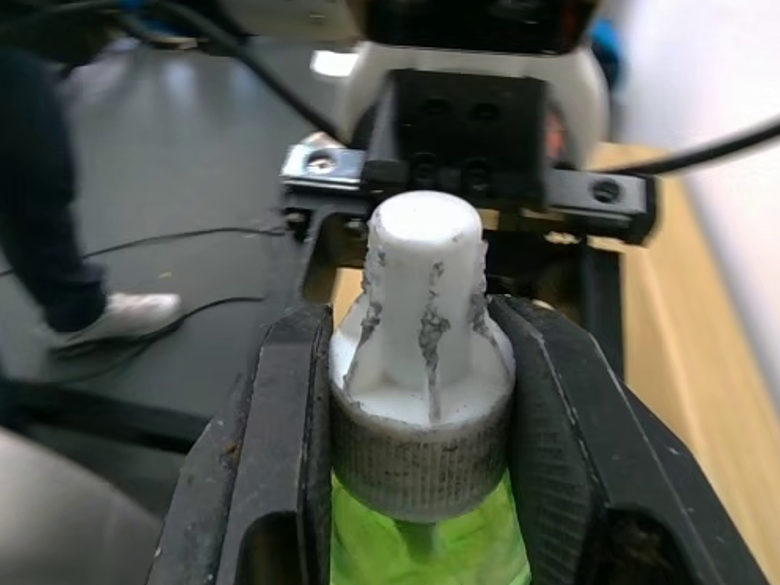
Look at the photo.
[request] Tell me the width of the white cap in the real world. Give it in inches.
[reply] Approximately 0.9 inches
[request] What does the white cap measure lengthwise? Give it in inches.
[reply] Approximately 1.7 inches
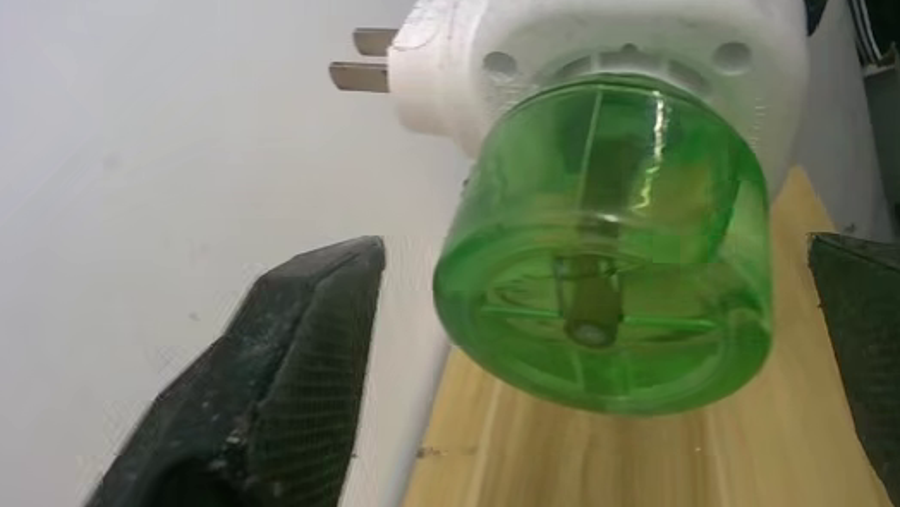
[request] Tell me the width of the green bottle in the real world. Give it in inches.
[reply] Approximately 1.7 inches
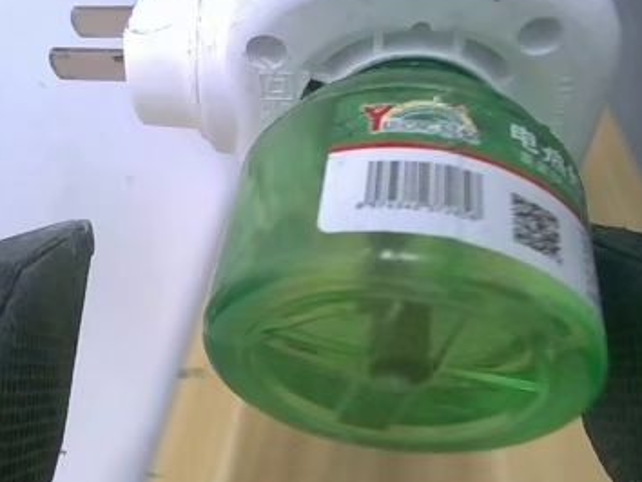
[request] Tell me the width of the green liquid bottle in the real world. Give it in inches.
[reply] Approximately 1.5 inches
